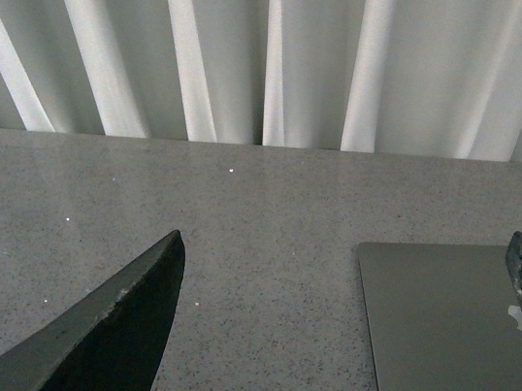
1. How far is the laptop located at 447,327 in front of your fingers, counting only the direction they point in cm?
about 15.7 cm
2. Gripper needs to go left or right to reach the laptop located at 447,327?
right
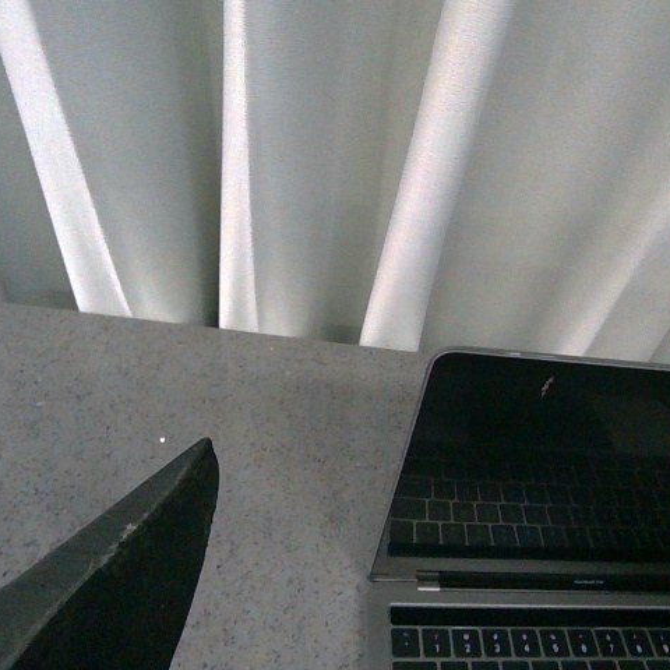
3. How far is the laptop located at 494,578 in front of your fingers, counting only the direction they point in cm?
about 15.9 cm
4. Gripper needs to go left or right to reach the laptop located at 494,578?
right
